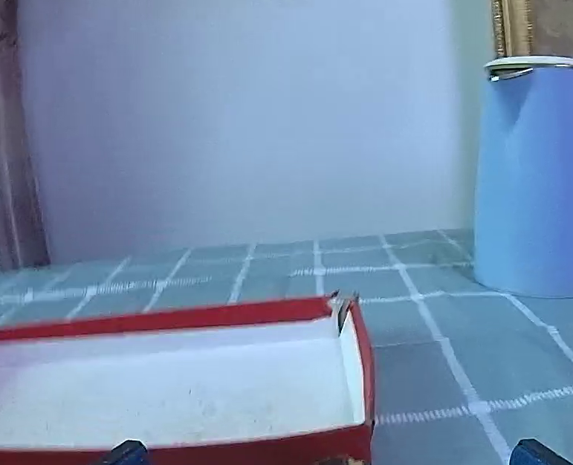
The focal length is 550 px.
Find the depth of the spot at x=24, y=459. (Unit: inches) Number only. 9.7
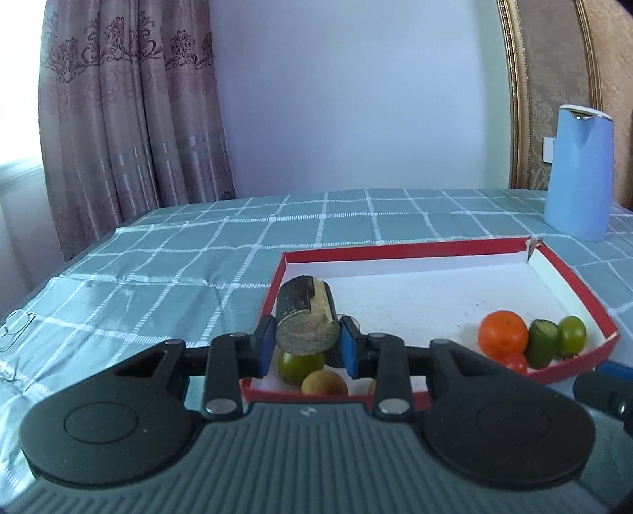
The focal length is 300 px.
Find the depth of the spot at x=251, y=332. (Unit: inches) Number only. 10.3
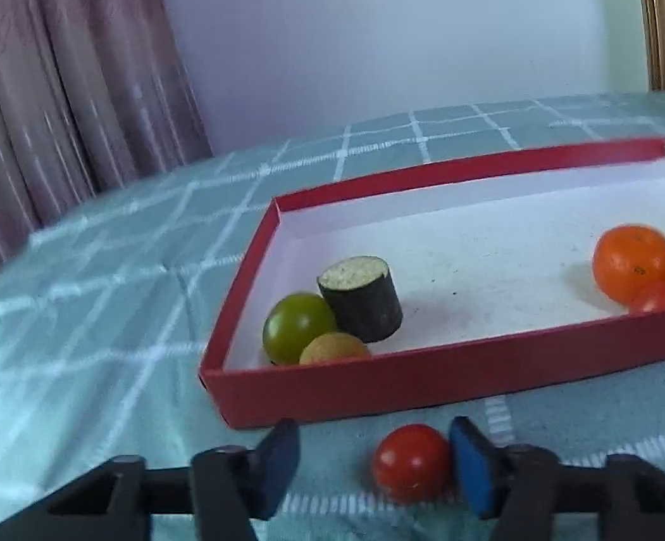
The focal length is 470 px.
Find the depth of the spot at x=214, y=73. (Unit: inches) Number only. 49.4
